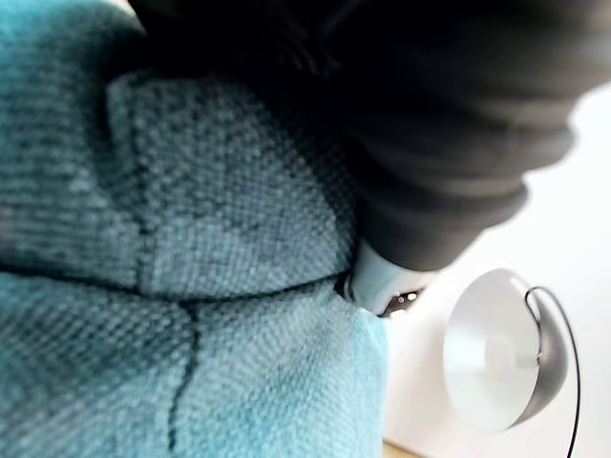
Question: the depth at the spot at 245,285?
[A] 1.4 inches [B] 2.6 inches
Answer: [B] 2.6 inches

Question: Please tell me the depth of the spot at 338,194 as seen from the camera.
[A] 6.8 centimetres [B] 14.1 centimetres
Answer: [A] 6.8 centimetres

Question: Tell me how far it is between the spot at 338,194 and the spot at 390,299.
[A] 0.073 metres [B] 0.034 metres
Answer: [B] 0.034 metres

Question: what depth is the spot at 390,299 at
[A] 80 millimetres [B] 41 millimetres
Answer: [A] 80 millimetres

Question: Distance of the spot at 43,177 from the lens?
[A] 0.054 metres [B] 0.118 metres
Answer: [A] 0.054 metres

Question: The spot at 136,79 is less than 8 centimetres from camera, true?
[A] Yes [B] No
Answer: [A] Yes

